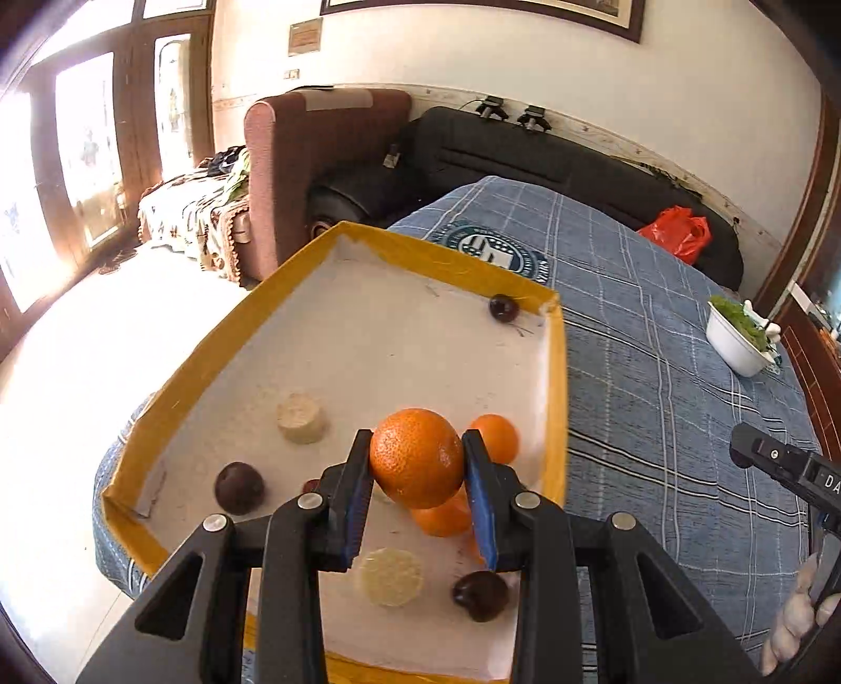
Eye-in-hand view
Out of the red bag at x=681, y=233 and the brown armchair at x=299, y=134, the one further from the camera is the brown armchair.
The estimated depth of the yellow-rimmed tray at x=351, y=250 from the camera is 31.1 centimeters.
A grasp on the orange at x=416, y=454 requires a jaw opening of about 3.0 centimeters.
